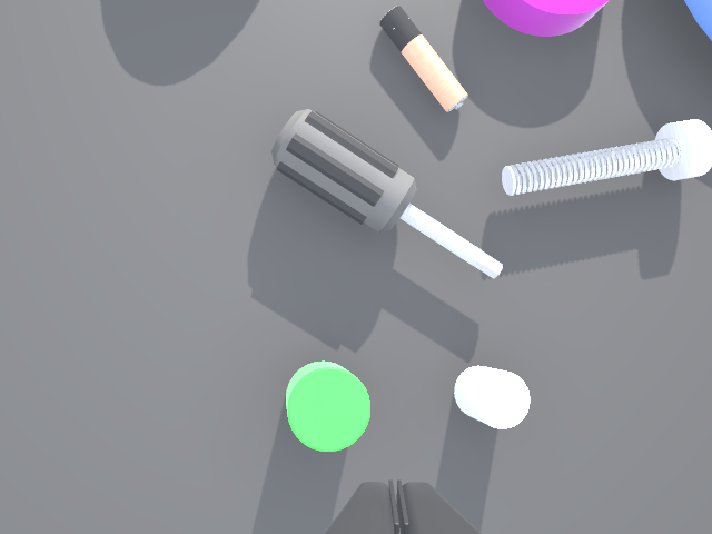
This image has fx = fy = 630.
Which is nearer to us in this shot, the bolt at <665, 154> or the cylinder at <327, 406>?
the cylinder
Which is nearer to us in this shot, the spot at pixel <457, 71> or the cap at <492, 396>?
the cap at <492, 396>
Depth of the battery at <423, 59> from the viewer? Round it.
24 cm
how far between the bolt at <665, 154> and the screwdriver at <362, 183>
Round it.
12 cm
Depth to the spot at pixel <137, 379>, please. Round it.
23 cm
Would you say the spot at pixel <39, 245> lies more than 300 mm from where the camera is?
no
